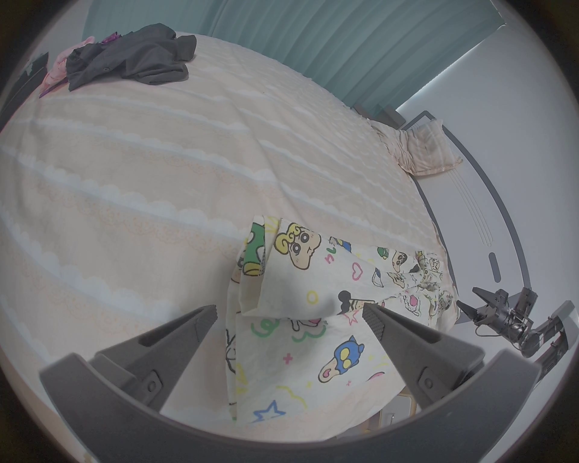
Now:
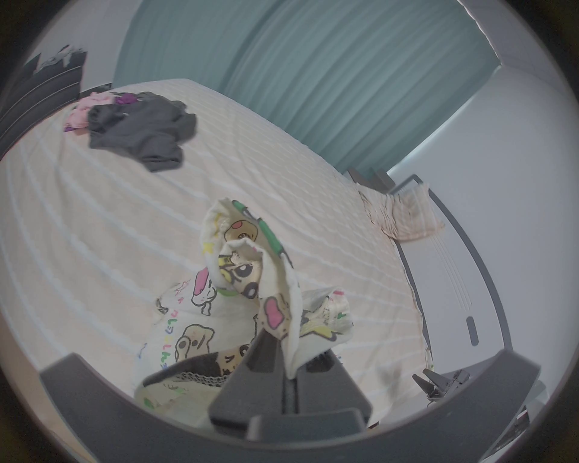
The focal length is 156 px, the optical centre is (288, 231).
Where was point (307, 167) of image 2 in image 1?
[319, 95]
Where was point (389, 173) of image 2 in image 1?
[398, 110]
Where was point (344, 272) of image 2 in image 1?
[386, 194]
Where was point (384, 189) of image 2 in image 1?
[395, 125]
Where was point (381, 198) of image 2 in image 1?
[394, 133]
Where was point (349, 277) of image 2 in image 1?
[391, 199]
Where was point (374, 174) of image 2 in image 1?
[382, 111]
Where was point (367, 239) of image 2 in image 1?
[392, 168]
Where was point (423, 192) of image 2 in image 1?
[438, 127]
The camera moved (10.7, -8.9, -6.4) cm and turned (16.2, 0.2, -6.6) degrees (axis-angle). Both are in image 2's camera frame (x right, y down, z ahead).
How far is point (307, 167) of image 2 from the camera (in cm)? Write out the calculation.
Match in image 1: (319, 95)
Lens distortion: too large to triangulate
Depth by eye ≈ 81.2 cm
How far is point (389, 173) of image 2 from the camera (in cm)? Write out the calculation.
Match in image 1: (398, 110)
Lens distortion: too large to triangulate
Depth by eye ≈ 142.2 cm
